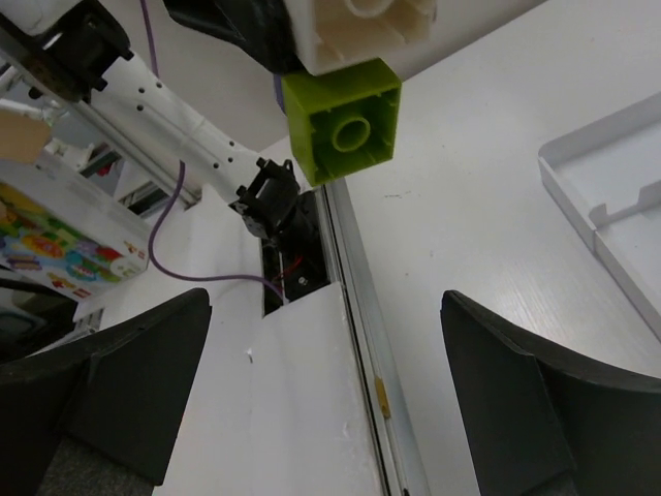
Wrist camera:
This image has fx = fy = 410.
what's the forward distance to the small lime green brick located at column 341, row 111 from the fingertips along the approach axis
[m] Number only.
0.025
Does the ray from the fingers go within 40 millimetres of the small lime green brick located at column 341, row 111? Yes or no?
No
